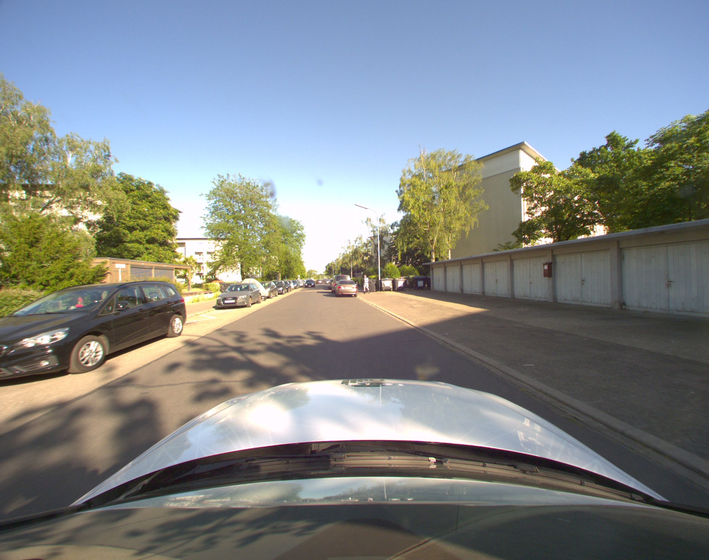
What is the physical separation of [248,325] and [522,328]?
8.43 meters

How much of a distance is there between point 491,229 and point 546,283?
2267 cm

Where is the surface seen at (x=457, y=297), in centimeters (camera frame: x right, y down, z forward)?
(653, 128, 1762)

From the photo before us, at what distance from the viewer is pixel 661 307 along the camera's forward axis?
8.79m

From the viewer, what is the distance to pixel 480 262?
18502mm

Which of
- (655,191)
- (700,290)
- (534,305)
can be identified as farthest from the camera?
(655,191)

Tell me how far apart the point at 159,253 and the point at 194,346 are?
29832 mm

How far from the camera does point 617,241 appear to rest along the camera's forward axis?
9908 millimetres

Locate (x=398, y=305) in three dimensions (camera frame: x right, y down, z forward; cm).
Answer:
(218, 149, 1472)

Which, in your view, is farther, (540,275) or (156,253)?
(156,253)

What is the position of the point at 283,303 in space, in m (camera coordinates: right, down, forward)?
(-5.01, 1.64, 17.43)

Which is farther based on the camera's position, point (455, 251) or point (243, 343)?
point (455, 251)

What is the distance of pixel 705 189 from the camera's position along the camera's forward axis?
596 inches

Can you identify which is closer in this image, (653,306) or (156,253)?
(653,306)

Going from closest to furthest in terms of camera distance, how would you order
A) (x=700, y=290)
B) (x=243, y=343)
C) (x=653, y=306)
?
1. (x=243, y=343)
2. (x=700, y=290)
3. (x=653, y=306)

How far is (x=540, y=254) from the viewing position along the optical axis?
13.5 meters

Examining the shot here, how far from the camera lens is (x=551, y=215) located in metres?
19.9

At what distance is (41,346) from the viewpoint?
4.26 meters

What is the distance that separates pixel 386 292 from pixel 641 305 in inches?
692

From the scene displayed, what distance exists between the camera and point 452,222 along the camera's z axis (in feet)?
102

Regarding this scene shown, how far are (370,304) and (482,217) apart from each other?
83.8ft

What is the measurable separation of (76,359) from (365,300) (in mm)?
15625

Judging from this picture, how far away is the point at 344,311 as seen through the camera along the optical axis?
12.6 meters
